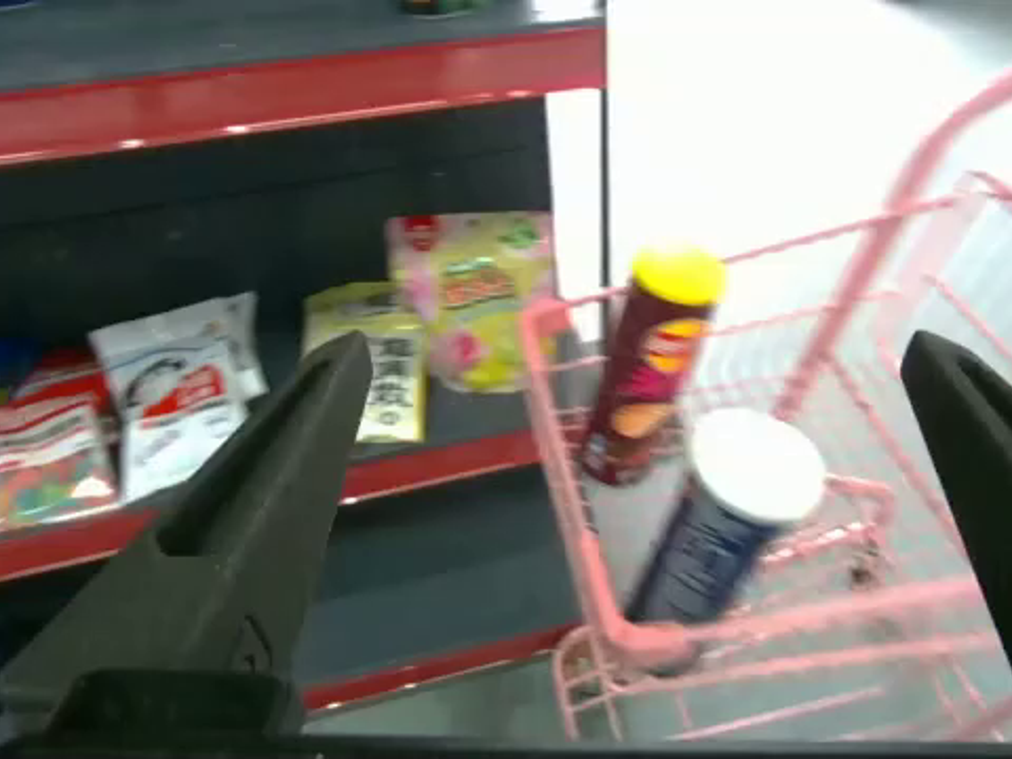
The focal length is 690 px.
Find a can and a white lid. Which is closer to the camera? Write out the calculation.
Can: at (677, 283), depth ≈ 45.1 cm
White lid: at (757, 462), depth ≈ 32.0 cm
Comparison: 32.0 < 45.1
Answer: white lid
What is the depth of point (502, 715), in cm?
103.3
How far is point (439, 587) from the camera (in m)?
1.040
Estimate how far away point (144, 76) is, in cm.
42.5
